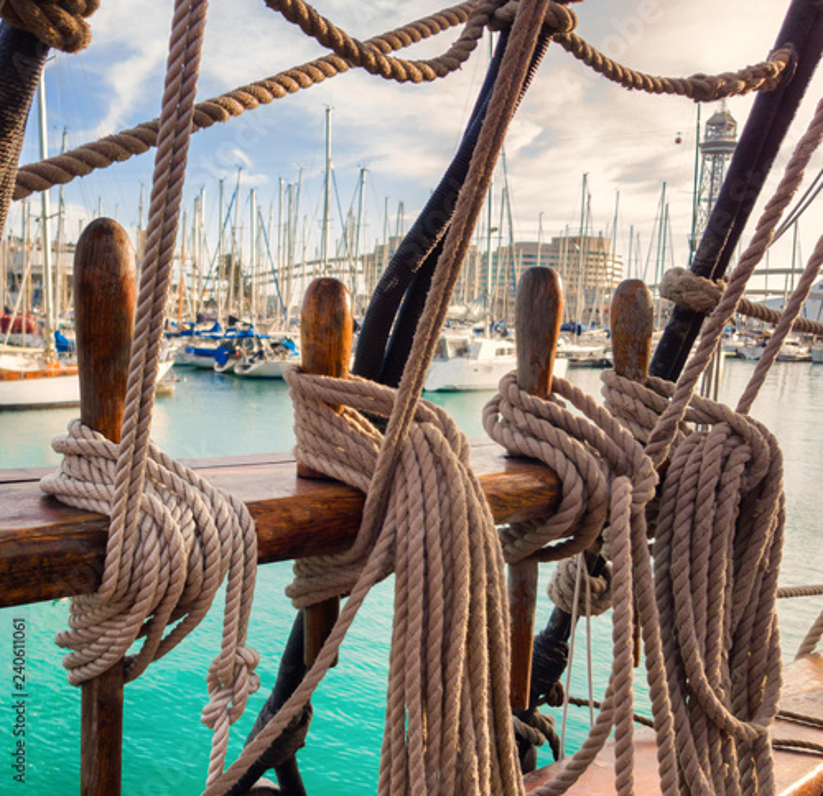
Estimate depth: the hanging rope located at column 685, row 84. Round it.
132 centimeters
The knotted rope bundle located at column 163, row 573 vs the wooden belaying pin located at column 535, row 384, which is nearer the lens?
the knotted rope bundle
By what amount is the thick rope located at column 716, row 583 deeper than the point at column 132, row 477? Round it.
28 centimeters
